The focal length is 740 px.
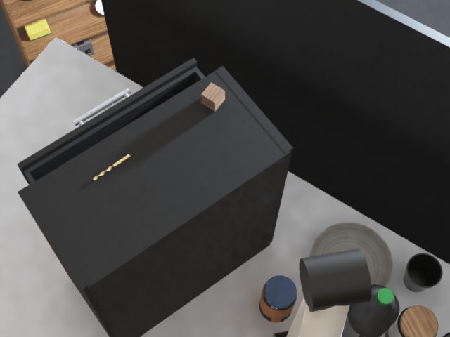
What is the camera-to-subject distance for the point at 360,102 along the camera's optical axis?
1761 mm

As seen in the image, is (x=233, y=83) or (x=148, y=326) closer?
(x=233, y=83)

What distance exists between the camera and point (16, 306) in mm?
1656

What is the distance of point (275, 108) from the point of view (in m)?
2.02

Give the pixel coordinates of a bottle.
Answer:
[372, 314]

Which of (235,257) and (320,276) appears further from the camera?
(235,257)

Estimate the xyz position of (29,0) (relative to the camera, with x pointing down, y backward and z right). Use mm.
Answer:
(-530, -2330, -614)

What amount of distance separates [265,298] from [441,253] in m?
0.82

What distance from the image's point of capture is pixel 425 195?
1940 millimetres

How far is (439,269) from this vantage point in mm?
1629

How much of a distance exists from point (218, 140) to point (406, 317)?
1.860 feet

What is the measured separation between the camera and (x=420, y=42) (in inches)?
57.83

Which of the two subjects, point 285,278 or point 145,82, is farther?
point 145,82

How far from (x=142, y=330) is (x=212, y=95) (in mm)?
591

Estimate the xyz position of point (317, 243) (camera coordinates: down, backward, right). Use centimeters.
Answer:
(17.3, -169.7, 21.2)

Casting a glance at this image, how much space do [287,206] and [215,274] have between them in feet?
0.87

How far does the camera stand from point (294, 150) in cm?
216.0

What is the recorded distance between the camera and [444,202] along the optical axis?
1.91m
